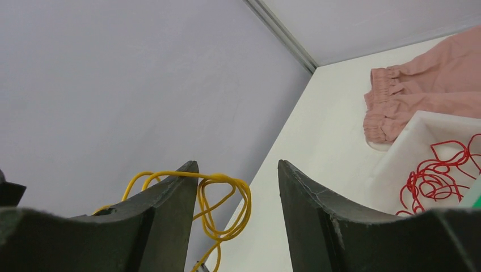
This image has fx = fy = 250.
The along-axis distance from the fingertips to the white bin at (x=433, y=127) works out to 0.159 m.
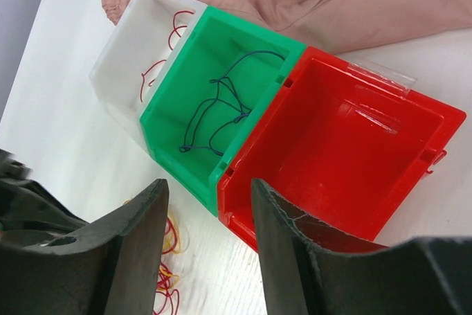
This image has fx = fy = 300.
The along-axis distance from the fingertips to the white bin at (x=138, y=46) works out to 0.283 m.
